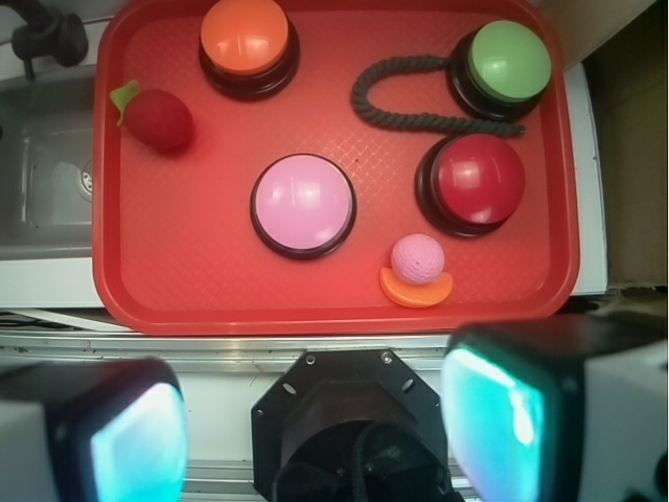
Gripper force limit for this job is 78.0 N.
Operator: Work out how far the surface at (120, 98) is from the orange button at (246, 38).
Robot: Somewhere around 111 millimetres.
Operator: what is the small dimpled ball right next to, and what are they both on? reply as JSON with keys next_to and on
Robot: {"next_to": "orange wedge", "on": "red tray"}
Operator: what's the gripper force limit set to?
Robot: 78.0 N
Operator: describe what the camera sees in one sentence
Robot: A red tray holding four round push buttons in orange, green, red and pink, plus a dark rope, a red strawberry-like toy, a small pink ball and an orange wedge, with a sink to the left and gripper parts at the bottom.
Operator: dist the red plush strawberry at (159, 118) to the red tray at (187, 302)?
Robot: Close to 147 millimetres.
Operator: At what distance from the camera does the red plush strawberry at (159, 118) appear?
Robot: Maybe 260 millimetres.
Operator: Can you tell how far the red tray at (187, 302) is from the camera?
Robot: Its depth is about 283 millimetres.
